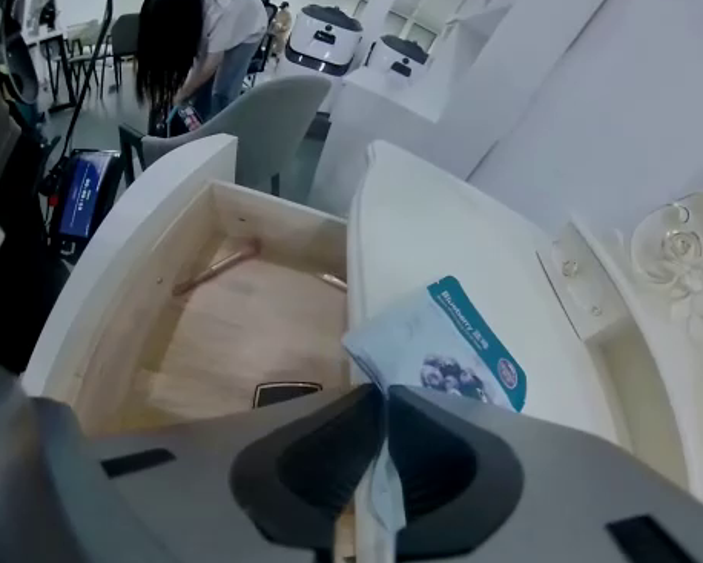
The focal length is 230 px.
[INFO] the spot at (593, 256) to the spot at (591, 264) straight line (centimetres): 1.1
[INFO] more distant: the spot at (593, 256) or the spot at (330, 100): spot at (330, 100)
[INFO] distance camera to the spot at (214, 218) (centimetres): 28.0
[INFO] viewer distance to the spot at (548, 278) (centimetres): 27.4
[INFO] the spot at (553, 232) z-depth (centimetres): 41.8
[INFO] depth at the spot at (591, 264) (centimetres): 20.6
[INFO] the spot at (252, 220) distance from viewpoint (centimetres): 28.1
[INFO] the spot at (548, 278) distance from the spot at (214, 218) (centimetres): 47.9
